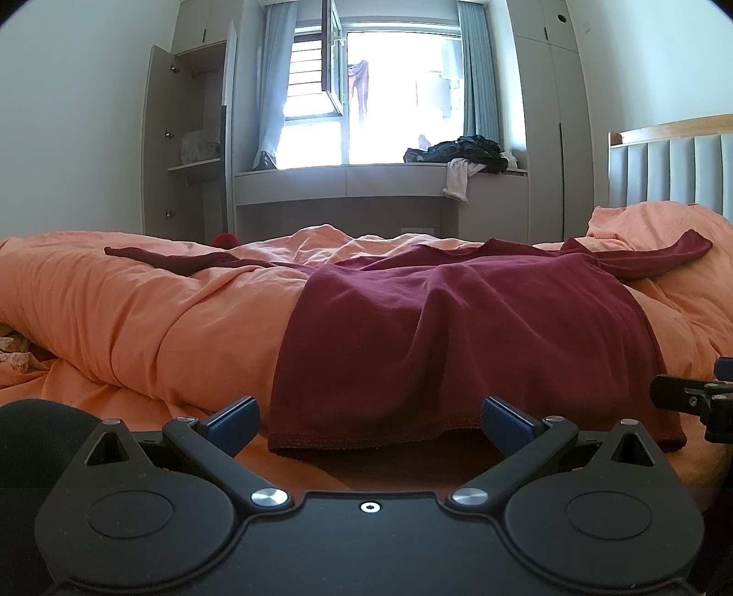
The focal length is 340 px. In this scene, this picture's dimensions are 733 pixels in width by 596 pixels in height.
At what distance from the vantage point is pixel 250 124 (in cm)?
198.0

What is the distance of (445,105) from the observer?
2406 mm

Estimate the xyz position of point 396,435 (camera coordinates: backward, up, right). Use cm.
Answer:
(-23.4, -8.3, 1.8)

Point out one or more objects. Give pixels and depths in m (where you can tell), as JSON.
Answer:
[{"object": "orange pillow", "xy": [660, 229], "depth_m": 0.631}, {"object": "open wardrobe", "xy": [187, 99], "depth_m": 1.838}, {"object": "padded headboard", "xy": [674, 170]}, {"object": "patterned cloth", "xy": [16, 355]}, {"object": "orange duvet", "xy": [138, 312], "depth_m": 0.326}]

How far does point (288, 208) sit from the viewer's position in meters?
2.359

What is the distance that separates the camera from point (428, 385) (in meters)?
0.239

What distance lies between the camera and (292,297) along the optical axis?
314mm

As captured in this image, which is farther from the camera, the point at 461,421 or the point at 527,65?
the point at 527,65

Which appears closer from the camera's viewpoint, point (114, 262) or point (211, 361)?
point (211, 361)

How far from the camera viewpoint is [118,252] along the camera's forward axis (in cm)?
41.9

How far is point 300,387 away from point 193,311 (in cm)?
15.1

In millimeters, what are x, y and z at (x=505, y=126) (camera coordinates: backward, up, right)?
(-2028, 1360, 953)

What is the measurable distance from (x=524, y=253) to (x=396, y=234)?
1.984 m

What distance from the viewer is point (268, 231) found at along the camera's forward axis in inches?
94.72

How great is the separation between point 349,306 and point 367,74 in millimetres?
2914

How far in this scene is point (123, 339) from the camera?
1.041ft

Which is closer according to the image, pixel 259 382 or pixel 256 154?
pixel 259 382

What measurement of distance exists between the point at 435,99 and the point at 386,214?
1.155 meters
